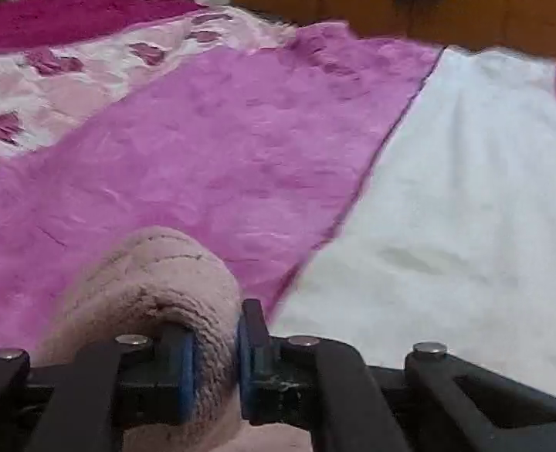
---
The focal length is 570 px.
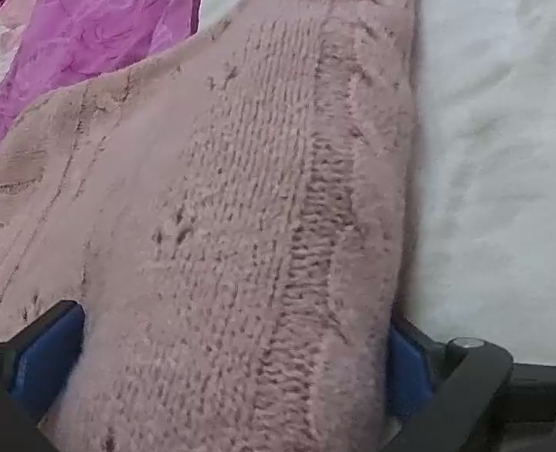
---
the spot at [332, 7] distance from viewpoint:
0.154 m
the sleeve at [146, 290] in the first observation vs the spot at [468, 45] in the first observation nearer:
the sleeve at [146, 290] in the first observation
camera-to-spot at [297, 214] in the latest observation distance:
0.113 m
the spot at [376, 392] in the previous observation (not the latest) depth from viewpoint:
0.079 m
